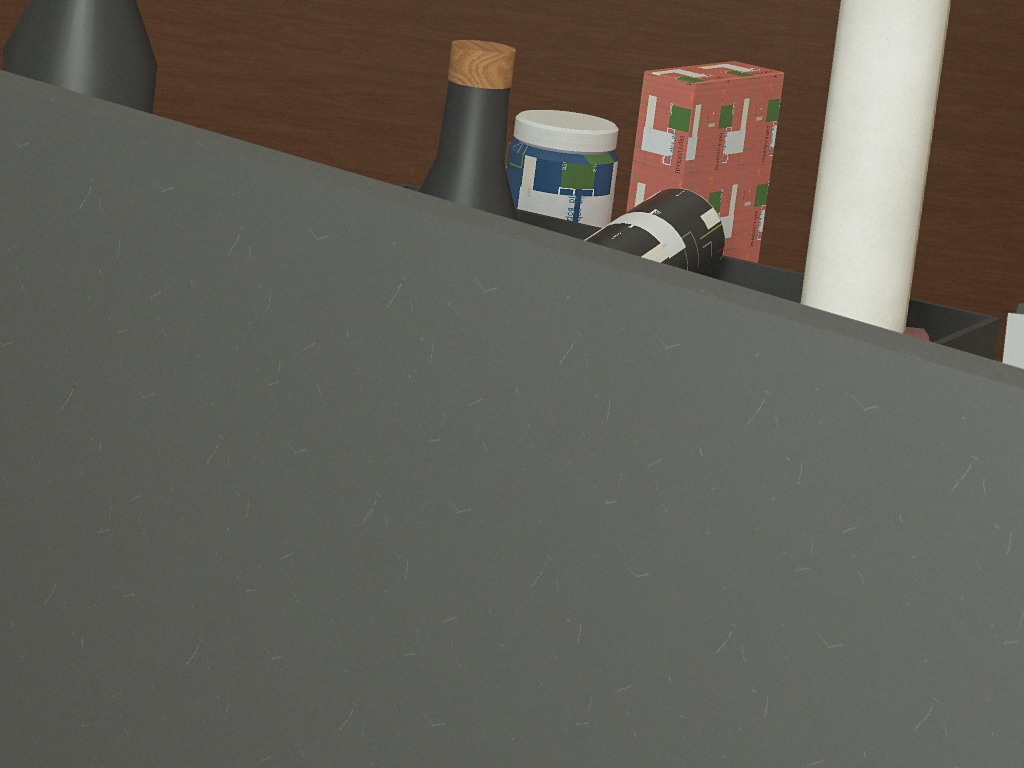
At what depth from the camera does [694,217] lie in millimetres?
1862

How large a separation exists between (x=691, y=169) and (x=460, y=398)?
0.951m

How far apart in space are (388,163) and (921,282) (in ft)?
2.476

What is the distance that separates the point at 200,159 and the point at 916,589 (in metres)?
0.294

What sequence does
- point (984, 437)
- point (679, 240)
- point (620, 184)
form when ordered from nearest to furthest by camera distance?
point (984, 437) < point (679, 240) < point (620, 184)

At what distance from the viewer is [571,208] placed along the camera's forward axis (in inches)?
81.62

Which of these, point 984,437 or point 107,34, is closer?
point 984,437

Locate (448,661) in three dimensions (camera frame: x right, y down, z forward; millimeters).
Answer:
(-20, 85, 1054)

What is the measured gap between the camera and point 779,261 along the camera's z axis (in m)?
4.741

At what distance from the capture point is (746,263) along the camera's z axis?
1942 millimetres

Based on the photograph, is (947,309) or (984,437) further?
(947,309)

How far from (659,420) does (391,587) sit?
12.3 centimetres

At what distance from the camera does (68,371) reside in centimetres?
115.1

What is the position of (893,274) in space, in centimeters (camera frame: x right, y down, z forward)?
(16.6, -4.8, 149.5)

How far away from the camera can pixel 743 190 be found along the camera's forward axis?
6.647 ft

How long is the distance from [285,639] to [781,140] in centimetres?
365.1

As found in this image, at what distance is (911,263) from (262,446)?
1.594ft

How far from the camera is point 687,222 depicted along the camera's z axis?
6.083 ft

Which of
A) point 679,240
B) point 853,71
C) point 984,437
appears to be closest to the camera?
point 984,437

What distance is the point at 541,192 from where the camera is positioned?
2072mm

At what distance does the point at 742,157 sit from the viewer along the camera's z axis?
201.6cm

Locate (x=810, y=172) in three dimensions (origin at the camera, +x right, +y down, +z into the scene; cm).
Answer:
(41.0, -29.0, 470.8)
